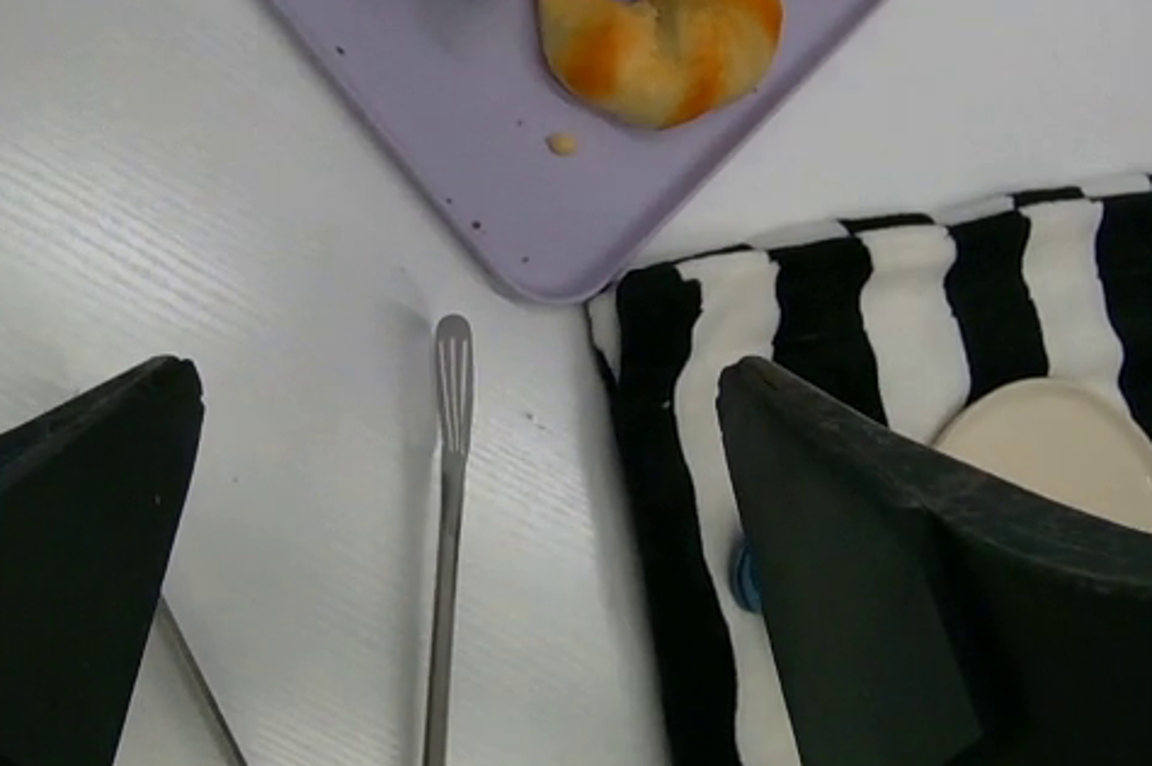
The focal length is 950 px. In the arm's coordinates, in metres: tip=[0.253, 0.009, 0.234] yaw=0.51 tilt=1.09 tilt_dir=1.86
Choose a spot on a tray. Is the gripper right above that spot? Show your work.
Tray: at (428, 54)
Going straight down, the gripper lands at: (258, 395)
Error right in the image ≈ 0.064 m
Error up in the image ≈ 0.139 m
Image right, in the arm's axes = (cos(yaw), sin(yaw)) = (cos(0.51), sin(0.51)) = (0.873, 0.488)
Image up, in the arm's axes = (-sin(yaw), cos(yaw)) = (-0.488, 0.873)
Move = error right × image right + error up × image up = 0.064 × (0.873, 0.488) + 0.139 × (-0.488, 0.873) = (-0.012, 0.153) m
Target = tip + move = (0.253, 0.009) + (-0.012, 0.153) = (0.241, 0.162) m
Length of the move = √((-0.012)² + 0.153²) = 0.153 m
Lined up (within 0.02 m)? 0.153 ≥ 0.02, so no
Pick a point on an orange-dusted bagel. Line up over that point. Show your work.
Orange-dusted bagel: at (665, 56)
Going straight down, the gripper lands at: (258, 395)
Error right in the image ≈ 0.156 m
Error up in the image ≈ 0.137 m
Image right, in the arm's axes = (cos(yaw), sin(yaw)) = (cos(0.51), sin(0.51)) = (0.873, 0.488)
Image up, in the arm's axes = (-sin(yaw), cos(yaw)) = (-0.488, 0.873)
Move = error right × image right + error up × image up = 0.156 × (0.873, 0.488) + 0.137 × (-0.488, 0.873) = (0.069, 0.196) m
Target = tip + move = (0.253, 0.009) + (0.069, 0.196) = (0.322, 0.205) m
Length of the move = √(0.069² + 0.196²) = 0.208 m
Lined up to begin with (within 0.02 m)? 0.208 ≥ 0.02, so no
